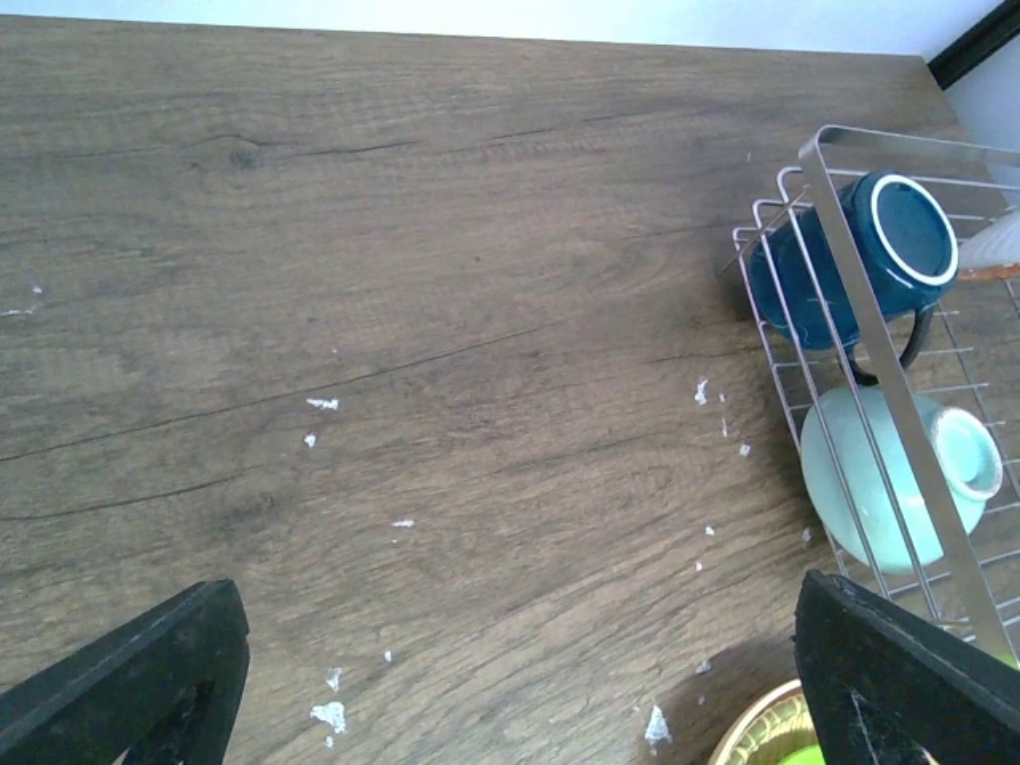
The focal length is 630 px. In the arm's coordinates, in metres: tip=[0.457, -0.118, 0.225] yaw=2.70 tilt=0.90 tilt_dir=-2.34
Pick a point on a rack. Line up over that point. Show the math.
Rack: pixel (965, 593)
Going straight down, the gripper lands at: (343, 638)
Offset right in the image ≈ 0.268 m
Offset up in the image ≈ 0.016 m
Image right, in the arm's axes = (cos(yaw), sin(yaw)) = (cos(2.70), sin(2.70)) = (-0.904, 0.427)
Image up, in the arm's axes = (-sin(yaw), cos(yaw)) = (-0.427, -0.904)
Move = offset right × image right + offset up × image up = 0.268 × (-0.904, 0.427) + 0.016 × (-0.427, -0.904) = (-0.249, 0.100) m
Target = tip + move = (0.457, -0.118) + (-0.249, 0.100) = (0.208, -0.018) m
Distance to move = √((-0.249)² + 0.100²) = 0.268 m
Lined up before moving (within 0.02 m)? 0.268 ≥ 0.02, so no
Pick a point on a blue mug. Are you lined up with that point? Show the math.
Blue mug: pixel (901, 230)
Going straight down, the gripper lands at: (343, 638)
Offset right in the image ≈ 0.275 m
Offset up in the image ≈ 0.213 m
Image right, in the arm's axes = (cos(yaw), sin(yaw)) = (cos(2.70), sin(2.70)) = (-0.904, 0.427)
Image up, in the arm's axes = (-sin(yaw), cos(yaw)) = (-0.427, -0.904)
Move = offset right × image right + offset up × image up = 0.275 × (-0.904, 0.427) + 0.213 × (-0.427, -0.904) = (-0.340, -0.075) m
Target = tip + move = (0.457, -0.118) + (-0.340, -0.075) = (0.117, -0.193) m
Distance to move = √((-0.340)² + (-0.075)²) = 0.348 m
Lined up (within 0.02 m)? 0.348 ≥ 0.02, so no
